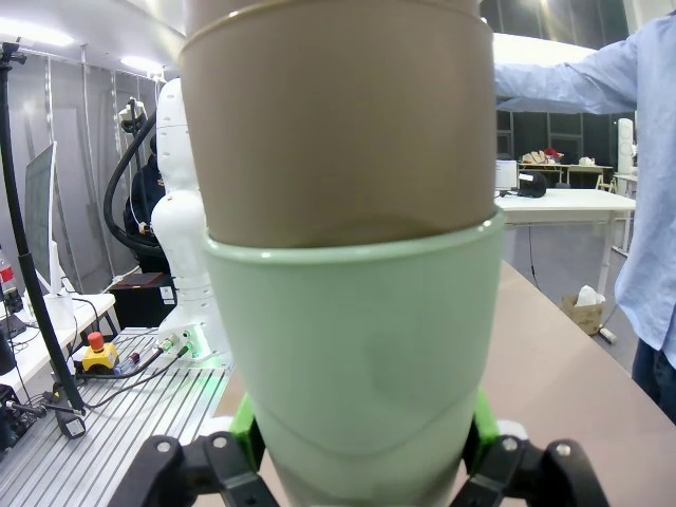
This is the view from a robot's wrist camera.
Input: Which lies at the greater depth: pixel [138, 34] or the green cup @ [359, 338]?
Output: pixel [138, 34]
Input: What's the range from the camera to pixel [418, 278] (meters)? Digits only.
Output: 0.063
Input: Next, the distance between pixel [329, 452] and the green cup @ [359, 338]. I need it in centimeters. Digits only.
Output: 3.3
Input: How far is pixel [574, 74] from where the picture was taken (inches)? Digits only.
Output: 20.7
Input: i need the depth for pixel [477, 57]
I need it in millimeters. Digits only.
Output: 58
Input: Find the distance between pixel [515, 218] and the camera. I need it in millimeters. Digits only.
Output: 1669
